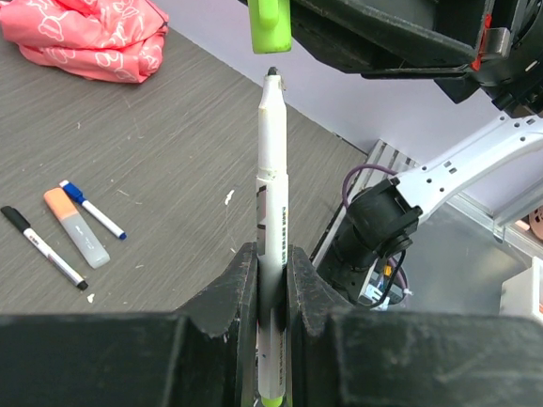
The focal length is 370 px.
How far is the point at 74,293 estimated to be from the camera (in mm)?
410

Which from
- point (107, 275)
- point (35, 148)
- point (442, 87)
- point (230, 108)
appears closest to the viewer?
point (442, 87)

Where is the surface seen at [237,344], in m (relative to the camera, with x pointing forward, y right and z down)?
(0.071, -0.007, 0.027)

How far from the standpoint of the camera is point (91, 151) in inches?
20.77

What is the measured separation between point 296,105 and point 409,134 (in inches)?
9.49

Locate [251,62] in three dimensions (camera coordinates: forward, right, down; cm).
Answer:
(76.4, -4.2, -29.1)

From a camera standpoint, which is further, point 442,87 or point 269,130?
point 442,87

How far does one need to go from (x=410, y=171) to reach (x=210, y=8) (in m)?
0.544

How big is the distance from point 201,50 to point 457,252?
0.634 metres

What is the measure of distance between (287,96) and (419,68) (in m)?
0.676

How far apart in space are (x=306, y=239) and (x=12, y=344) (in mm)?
538

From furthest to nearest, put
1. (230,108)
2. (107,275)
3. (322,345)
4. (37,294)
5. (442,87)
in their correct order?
(230,108) → (107,275) → (37,294) → (442,87) → (322,345)

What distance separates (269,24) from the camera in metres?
0.095

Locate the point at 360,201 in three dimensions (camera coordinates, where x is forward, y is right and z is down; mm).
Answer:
(463, 112, -2)

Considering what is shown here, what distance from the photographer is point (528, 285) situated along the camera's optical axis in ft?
1.850

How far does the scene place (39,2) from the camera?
1.869 feet

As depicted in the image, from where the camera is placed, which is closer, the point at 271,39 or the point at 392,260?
the point at 271,39

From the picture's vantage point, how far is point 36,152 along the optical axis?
0.498 m

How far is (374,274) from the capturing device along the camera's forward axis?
56.4 cm

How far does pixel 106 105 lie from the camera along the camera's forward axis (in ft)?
1.927

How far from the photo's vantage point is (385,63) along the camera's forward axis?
0.143 m

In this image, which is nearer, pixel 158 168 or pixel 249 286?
pixel 249 286

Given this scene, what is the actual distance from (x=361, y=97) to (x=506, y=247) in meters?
0.412
